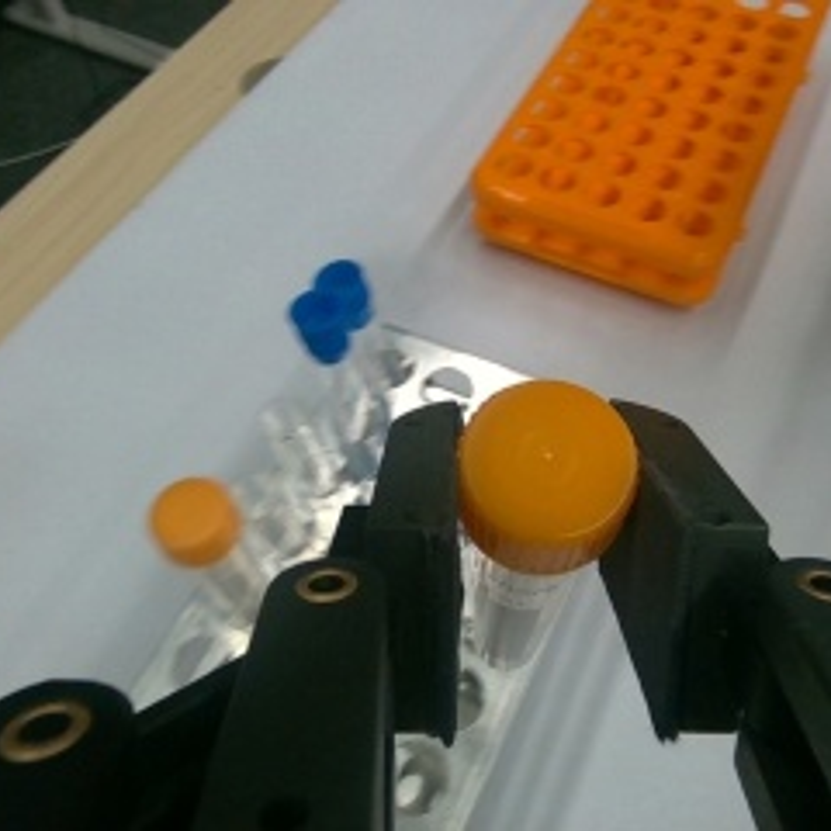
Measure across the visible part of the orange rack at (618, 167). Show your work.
Real span ≈ 12.2 cm
Edge pixels: (543, 74), (765, 163)
Span in pixels = sqrt((765 - 543)^2 + (163 - 74)^2) = 239 px
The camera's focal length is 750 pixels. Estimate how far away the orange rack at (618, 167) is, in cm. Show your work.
Distance from the camera = focal length * real span / span in pixels = 750 * 12.2 / 239 = 38.3 cm
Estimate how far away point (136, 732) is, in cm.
6.0
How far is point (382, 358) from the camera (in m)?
0.27
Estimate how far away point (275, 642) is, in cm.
6.3
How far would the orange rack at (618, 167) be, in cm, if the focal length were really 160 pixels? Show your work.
Distance from the camera = focal length * real span / span in pixels = 160 * 12.2 / 239 = 8.2 cm
